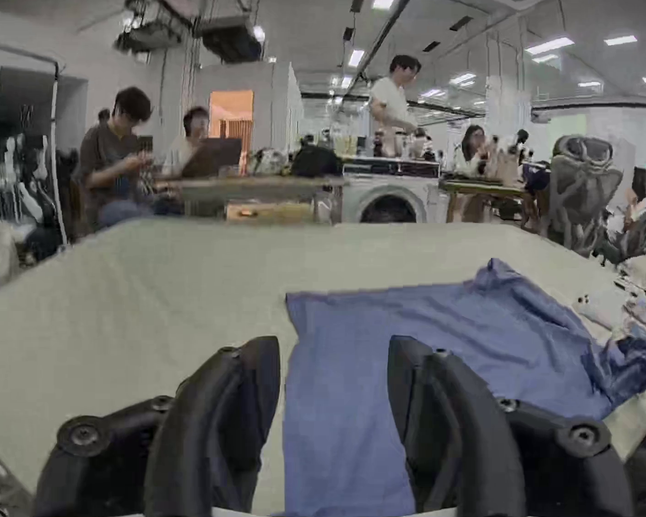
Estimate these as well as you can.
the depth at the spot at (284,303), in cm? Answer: 52.5 cm.
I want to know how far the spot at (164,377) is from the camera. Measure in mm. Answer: 310 mm.
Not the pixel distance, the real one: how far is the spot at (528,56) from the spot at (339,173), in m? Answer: 7.547 m.
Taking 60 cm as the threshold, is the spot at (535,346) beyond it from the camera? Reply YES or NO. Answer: NO.
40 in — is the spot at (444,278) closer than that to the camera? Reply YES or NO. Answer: YES.
